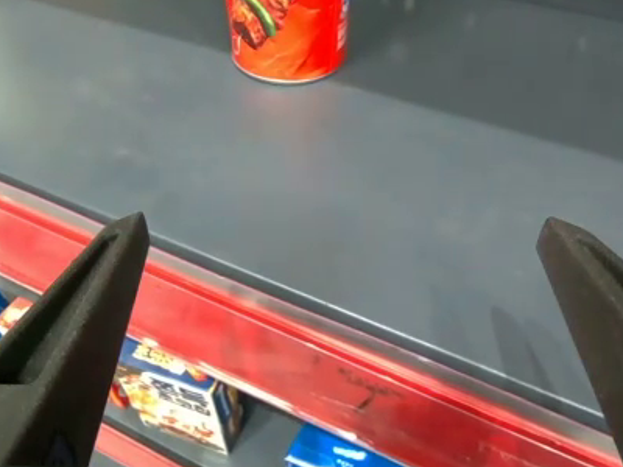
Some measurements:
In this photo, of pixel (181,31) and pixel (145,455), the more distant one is pixel (145,455).
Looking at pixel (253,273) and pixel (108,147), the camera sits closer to pixel (253,273).
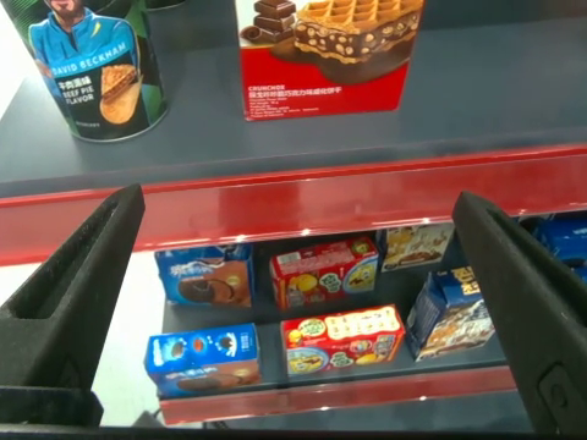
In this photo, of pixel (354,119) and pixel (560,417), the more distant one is pixel (354,119).
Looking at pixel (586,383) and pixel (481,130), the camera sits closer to pixel (586,383).
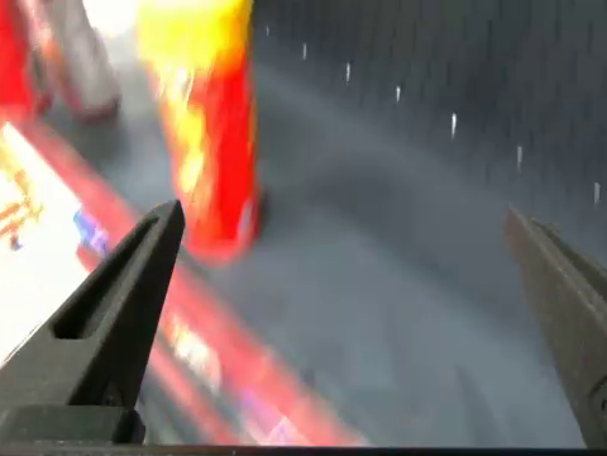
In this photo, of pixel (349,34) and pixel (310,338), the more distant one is pixel (349,34).
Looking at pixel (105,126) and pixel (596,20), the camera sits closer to pixel (596,20).
